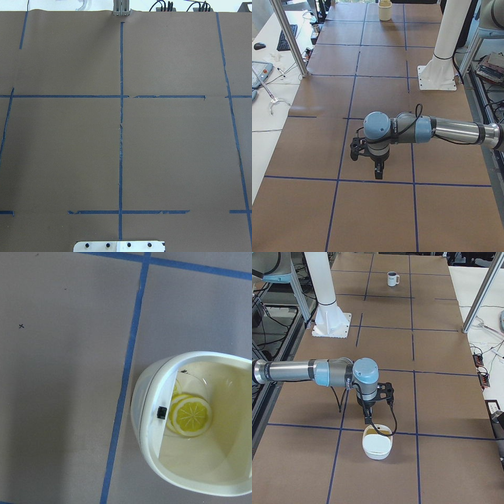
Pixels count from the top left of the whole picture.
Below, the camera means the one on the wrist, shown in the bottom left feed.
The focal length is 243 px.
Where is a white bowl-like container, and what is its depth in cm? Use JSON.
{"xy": [220, 483], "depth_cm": 24.6}
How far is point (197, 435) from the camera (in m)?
0.357
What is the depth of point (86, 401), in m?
0.364
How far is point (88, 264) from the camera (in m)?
0.355
